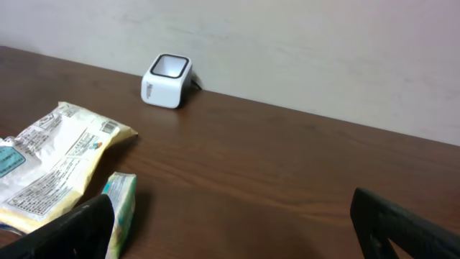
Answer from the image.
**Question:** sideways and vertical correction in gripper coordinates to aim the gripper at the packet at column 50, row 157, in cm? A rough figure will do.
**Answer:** 22 left, 8 down

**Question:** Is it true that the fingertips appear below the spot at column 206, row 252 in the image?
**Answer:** no

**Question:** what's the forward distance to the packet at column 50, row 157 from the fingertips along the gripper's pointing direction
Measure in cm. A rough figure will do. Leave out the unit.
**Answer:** 17

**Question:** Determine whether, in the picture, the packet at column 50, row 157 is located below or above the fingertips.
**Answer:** above

